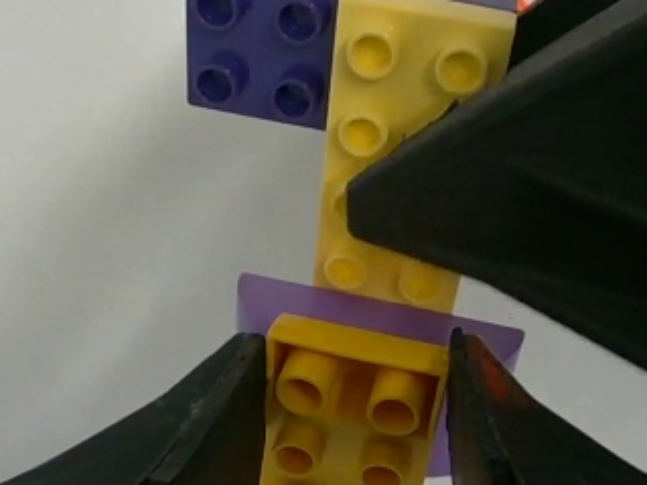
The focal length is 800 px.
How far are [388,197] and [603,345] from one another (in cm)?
4.3

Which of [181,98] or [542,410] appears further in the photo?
[181,98]

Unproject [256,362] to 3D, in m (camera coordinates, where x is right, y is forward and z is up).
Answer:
(-0.011, 0.135, -0.020)

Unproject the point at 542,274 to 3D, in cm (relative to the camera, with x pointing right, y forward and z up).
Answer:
(3.6, 12.8, -0.5)

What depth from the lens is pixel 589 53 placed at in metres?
0.10

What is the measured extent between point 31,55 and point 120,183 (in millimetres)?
52

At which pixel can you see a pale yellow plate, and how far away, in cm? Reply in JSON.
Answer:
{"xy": [390, 122], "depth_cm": 14.5}

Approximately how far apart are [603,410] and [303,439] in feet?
0.76

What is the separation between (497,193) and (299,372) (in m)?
0.04

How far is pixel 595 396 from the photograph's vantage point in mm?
331

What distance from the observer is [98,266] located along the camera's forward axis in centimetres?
29.7

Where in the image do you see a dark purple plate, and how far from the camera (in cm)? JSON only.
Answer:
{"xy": [254, 31], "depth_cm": 15.4}

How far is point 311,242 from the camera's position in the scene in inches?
12.01

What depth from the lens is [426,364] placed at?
0.444 feet

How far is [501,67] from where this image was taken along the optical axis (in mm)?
138

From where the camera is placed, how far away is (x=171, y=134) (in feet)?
0.96

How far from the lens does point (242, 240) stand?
302 mm

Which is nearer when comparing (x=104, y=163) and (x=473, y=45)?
(x=473, y=45)

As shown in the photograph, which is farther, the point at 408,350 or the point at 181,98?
the point at 181,98
